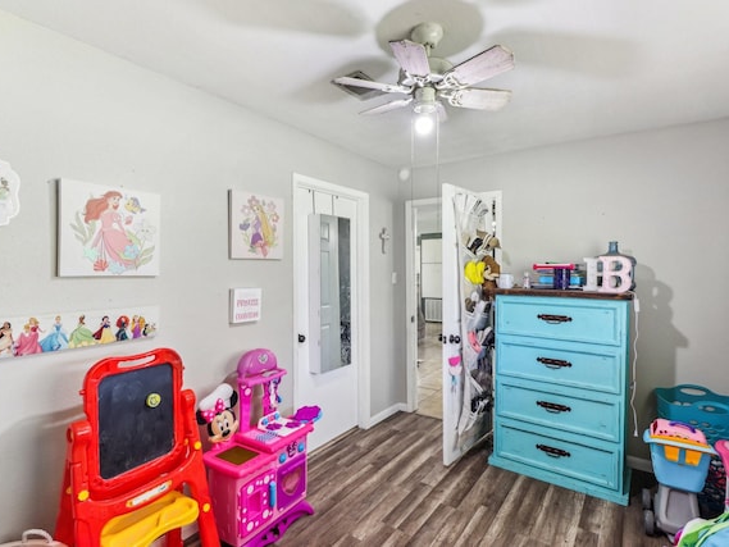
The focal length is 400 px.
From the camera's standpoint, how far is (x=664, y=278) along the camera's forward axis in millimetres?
2736

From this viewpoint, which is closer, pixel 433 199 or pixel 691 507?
pixel 691 507

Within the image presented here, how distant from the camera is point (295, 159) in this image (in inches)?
112

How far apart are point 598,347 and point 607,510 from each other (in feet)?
3.10

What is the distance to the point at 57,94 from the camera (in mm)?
1703

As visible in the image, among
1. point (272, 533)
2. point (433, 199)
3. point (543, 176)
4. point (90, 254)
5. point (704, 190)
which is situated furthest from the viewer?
point (433, 199)

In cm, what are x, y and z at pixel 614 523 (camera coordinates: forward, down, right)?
(220, 140, 140)

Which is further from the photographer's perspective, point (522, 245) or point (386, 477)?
point (522, 245)

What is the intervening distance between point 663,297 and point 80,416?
11.5 ft

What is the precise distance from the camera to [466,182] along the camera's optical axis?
3584 mm

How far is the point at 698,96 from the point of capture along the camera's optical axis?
7.34 ft

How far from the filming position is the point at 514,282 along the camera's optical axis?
10.8ft

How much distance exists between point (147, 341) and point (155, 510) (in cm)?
76

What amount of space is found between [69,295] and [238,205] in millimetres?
986

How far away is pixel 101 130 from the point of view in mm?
1841

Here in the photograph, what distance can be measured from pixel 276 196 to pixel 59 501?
1907 millimetres

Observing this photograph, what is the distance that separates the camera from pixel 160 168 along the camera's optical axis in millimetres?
2061

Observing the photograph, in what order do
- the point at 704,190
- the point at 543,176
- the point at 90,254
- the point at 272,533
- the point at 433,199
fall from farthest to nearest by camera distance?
the point at 433,199 → the point at 543,176 → the point at 704,190 → the point at 272,533 → the point at 90,254

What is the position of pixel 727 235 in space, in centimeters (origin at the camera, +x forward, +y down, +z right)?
(256, -25, 237)

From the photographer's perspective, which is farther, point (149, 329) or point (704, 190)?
point (704, 190)

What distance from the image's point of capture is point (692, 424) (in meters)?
2.37

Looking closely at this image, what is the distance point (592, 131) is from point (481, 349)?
1.78m

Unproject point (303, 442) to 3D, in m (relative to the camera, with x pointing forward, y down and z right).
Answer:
(2.35, 1.00, -0.36)
